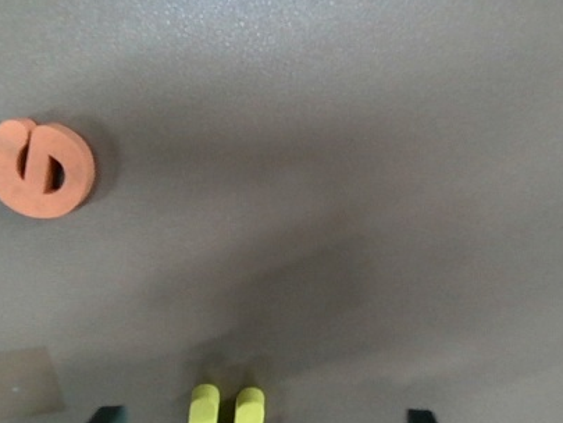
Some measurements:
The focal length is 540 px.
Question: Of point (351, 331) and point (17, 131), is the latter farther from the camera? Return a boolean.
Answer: false

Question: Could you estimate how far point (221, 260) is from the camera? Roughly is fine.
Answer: 160 mm

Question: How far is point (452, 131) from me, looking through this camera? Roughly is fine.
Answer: 152 mm

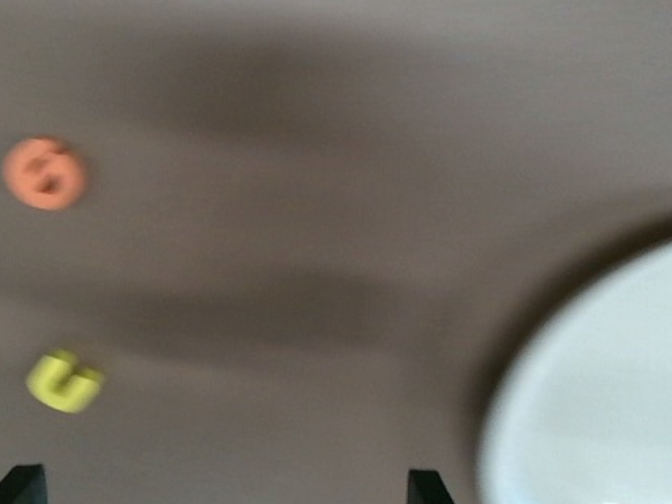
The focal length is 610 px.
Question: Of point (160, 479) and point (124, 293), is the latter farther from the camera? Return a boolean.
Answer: false

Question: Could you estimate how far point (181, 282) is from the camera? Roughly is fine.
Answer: 245 mm

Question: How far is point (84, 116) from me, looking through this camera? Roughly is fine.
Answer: 219 mm

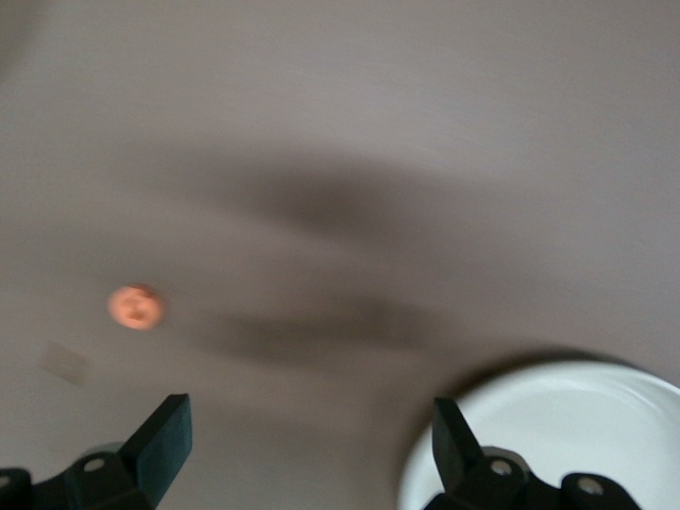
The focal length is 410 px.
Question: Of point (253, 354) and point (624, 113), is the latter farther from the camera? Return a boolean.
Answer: false

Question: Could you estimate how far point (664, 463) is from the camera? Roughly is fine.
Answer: 259 mm

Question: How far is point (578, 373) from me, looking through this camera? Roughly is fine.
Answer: 241 mm

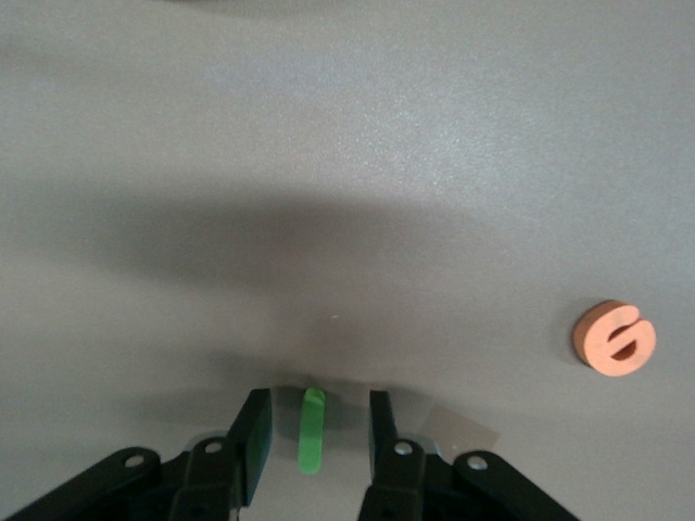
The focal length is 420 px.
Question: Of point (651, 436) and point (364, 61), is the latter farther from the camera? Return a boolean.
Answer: false

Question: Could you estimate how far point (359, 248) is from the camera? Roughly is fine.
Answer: 153 mm

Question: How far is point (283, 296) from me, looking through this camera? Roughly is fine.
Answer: 155 mm

